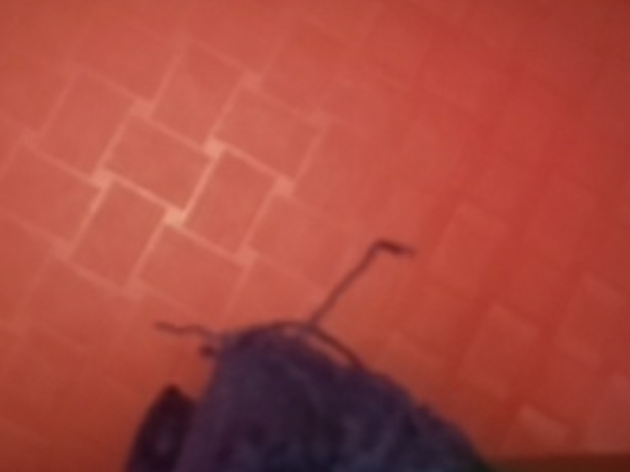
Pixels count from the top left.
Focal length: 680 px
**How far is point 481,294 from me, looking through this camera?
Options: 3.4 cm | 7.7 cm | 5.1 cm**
7.7 cm

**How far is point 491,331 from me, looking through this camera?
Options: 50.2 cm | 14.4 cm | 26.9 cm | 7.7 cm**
7.7 cm

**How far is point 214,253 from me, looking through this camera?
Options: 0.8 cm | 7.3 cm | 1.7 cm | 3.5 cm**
7.3 cm

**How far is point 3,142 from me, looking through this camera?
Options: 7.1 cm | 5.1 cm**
7.1 cm

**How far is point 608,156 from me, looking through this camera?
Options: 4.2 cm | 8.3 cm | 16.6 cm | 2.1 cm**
8.3 cm

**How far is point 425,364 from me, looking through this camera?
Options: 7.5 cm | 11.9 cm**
7.5 cm

